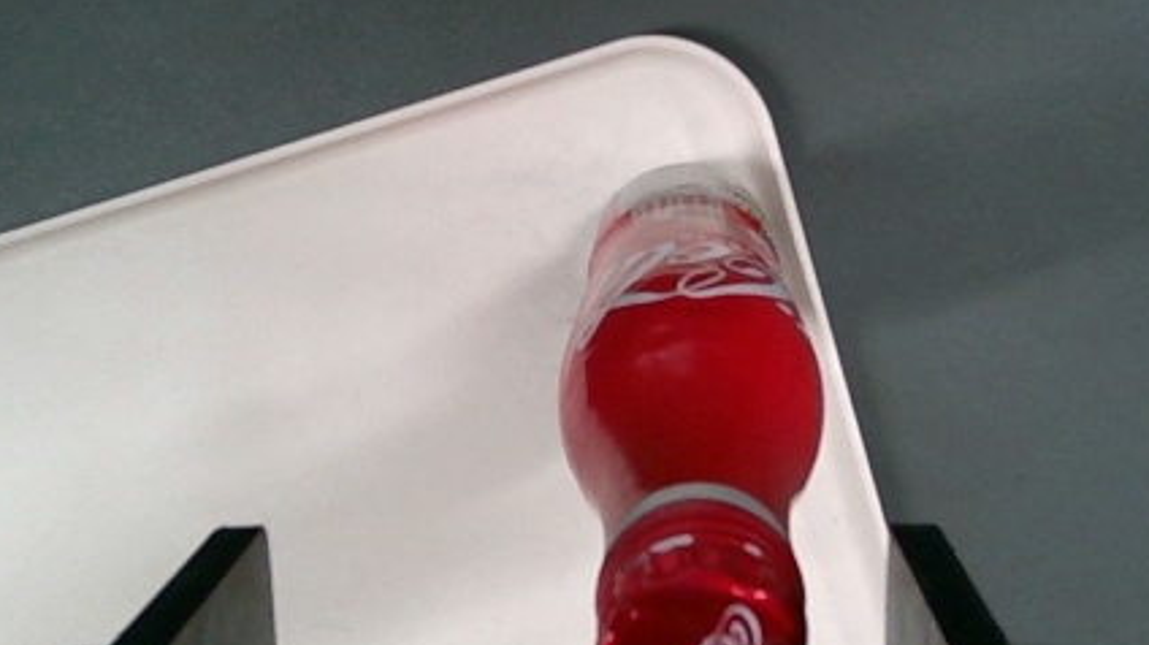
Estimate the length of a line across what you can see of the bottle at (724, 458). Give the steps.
Real size ≈ 4.4 cm
Edges: (570, 458), (814, 458)
Size in pixels = 814 - 570 = 244 px
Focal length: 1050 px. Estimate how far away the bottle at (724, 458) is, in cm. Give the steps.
Distance = focal length × real size / size in pixels = 1050 × 4.4 / 244 = 18.9 cm
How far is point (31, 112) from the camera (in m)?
0.30
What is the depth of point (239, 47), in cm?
29.7
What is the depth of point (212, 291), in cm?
31.2
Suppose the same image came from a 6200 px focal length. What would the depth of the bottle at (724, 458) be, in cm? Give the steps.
Distance = focal length × real size / size in pixels = 6200 × 4.4 / 244 = 111.8 cm
